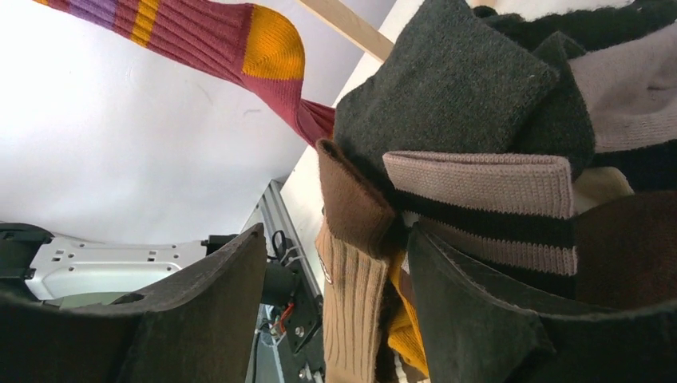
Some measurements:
Camera-wise, the surface at (453, 123) or the surface at (189, 288), which is closer?

surface at (189, 288)

Which of the two, the surface at (432, 287) or the surface at (331, 280), is further from the camera?

surface at (331, 280)

Determine whether the surface at (369, 215) is positioned farther from the camera than the surface at (46, 150). Reply YES or NO.

NO

how far away is the surface at (520, 102) from the camera in this shot
Use mm. No need to be exact.

98

Between the surface at (189, 288) and the surface at (369, 215), what's the distance? Use mm. No need to be exact.

82

Taking depth into account, what's the distance between the surface at (453, 123) and the surface at (331, 280)? Use mm. No need to be exact.

106

Find the real distance, not the image one, between the surface at (432, 287) and the surface at (520, 102). Use mm. No need to be exact.

61

